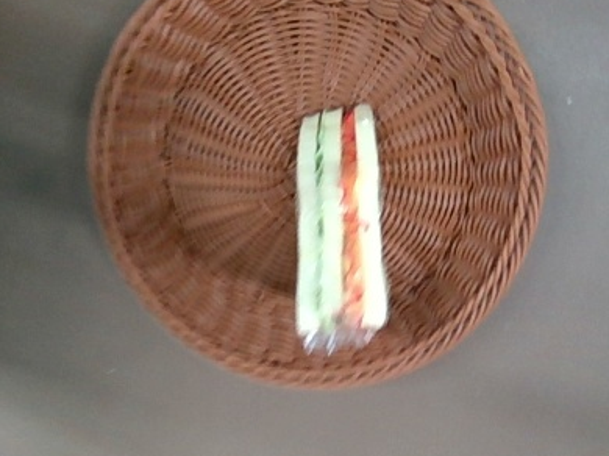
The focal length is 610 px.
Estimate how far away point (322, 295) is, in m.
0.35
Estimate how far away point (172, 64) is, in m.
0.40
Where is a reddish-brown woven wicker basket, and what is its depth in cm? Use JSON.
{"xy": [288, 24], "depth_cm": 39.7}
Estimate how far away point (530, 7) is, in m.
0.38
